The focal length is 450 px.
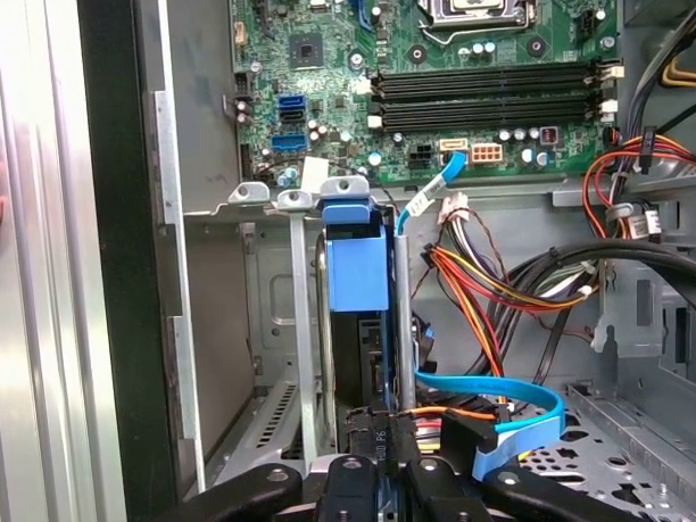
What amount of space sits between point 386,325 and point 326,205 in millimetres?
50

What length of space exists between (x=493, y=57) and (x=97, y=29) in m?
0.236

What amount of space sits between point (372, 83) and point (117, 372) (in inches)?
8.78

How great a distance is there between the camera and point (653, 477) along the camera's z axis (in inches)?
8.27

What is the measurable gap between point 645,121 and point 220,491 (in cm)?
33.5

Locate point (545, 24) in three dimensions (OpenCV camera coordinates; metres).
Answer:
(0.127, -0.153, 0.289)

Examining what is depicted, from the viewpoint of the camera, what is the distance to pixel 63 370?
1.125ft

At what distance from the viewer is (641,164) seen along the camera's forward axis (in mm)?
254

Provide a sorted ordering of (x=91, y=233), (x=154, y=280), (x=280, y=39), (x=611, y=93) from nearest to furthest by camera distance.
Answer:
(x=154, y=280)
(x=611, y=93)
(x=280, y=39)
(x=91, y=233)

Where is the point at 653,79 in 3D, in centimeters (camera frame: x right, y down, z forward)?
(18.8, -11.2, 27.5)

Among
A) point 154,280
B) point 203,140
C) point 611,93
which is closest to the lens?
point 154,280

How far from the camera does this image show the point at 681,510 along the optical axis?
0.609 ft

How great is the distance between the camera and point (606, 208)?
292 mm

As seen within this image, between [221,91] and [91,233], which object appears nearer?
[221,91]

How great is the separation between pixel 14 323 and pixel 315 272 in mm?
301

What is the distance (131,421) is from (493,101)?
0.877 feet

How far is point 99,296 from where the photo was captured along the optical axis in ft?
1.108

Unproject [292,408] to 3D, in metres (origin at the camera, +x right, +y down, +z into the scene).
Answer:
(-0.033, 0.088, 0.266)

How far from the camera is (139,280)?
15.1cm

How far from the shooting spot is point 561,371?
1.053ft

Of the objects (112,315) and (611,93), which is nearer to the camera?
(112,315)

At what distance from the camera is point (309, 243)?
173 mm

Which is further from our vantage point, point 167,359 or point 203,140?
point 203,140
